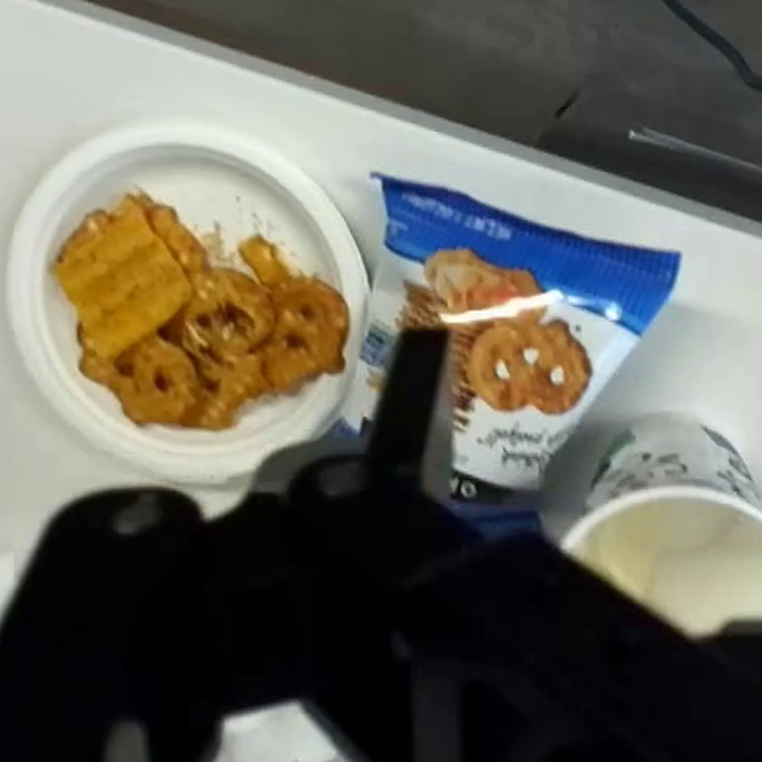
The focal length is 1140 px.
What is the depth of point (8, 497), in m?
0.504
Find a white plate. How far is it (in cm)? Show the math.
Position in the image: (220, 177)
Edge pixels: (111, 454), (257, 143)
Apparent size = √((257 − 111)² + (454 − 143)²) = 344 px
Real size ≈ 14.8 cm
Distance from the camera = focal length × real size ÷ apparent size = 1140 × 14.8 ÷ 344 = 49.0 cm
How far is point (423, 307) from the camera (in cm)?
45.0
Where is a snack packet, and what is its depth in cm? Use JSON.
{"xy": [544, 296], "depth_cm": 43.5}
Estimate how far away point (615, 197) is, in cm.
47.0
